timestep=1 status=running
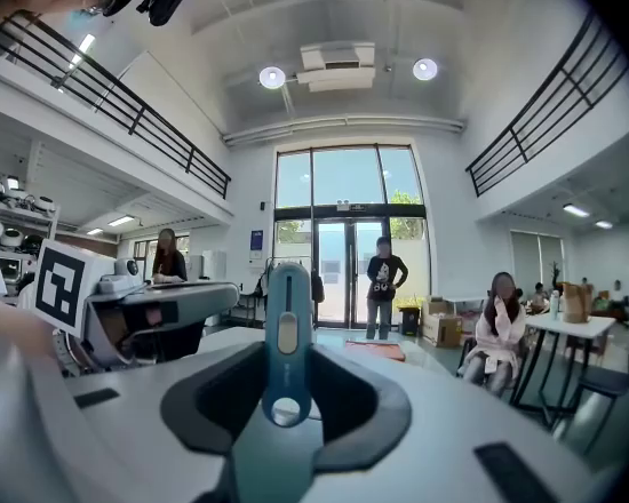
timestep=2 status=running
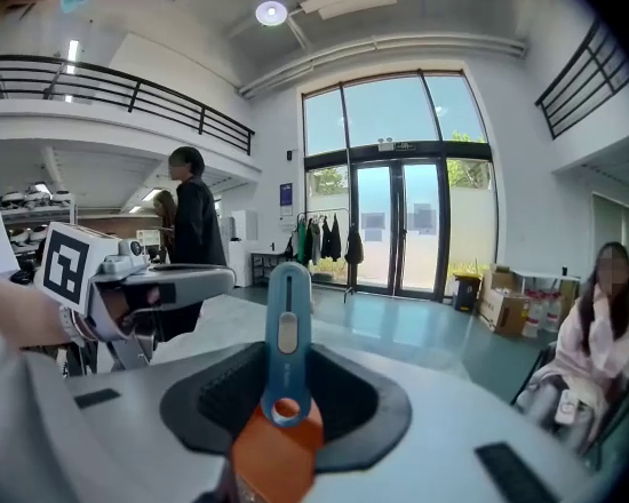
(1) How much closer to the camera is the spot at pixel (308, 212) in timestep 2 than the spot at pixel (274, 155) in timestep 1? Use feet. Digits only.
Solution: 1.7
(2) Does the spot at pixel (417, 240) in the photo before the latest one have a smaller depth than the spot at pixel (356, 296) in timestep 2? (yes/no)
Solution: No
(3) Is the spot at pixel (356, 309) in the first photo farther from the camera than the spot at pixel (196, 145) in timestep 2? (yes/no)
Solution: Yes
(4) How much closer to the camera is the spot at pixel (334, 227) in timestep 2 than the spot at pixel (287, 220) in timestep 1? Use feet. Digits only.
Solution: 3.4
